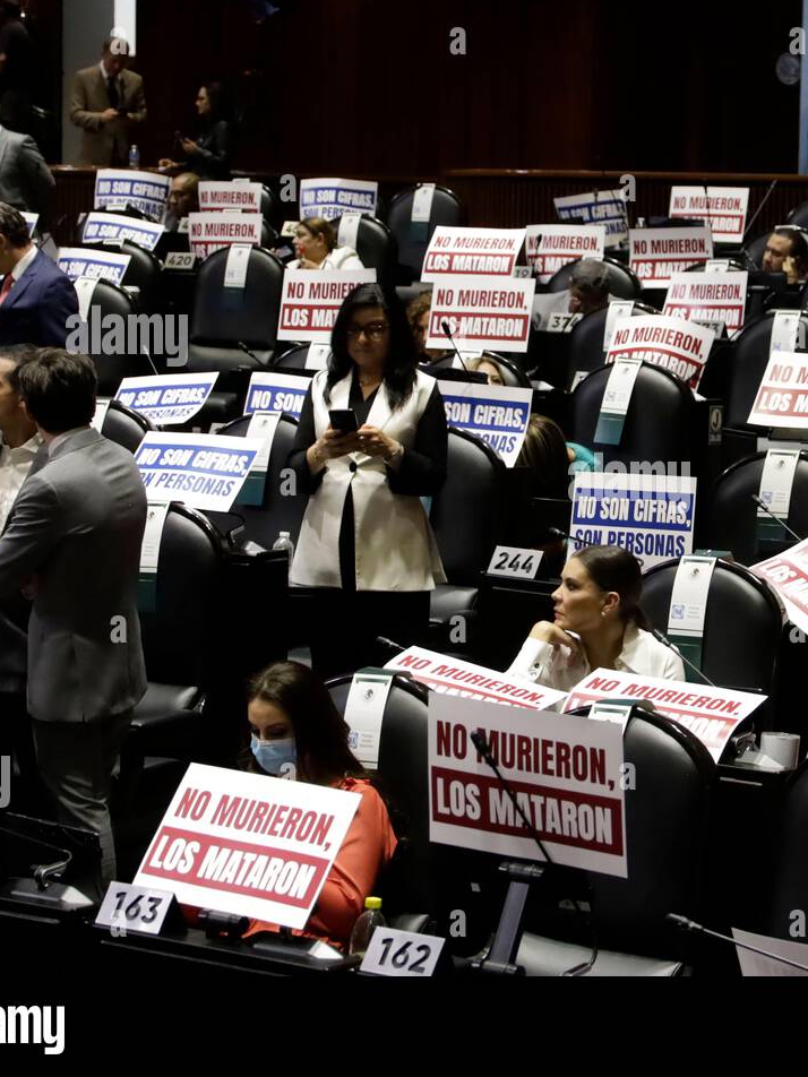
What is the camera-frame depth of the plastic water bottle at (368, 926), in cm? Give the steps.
Edges: (380, 897), (352, 957)
True size parallel to the image plane ≈ 11.0 cm
Size in pixels = sqrt((380 - 352)^2 + (957 - 897)^2) = 66 px
Focal length ≈ 1860 px
Distance = focal length * true size / size in pixels = 1860 * 11.0 / 66 = 310.0 cm
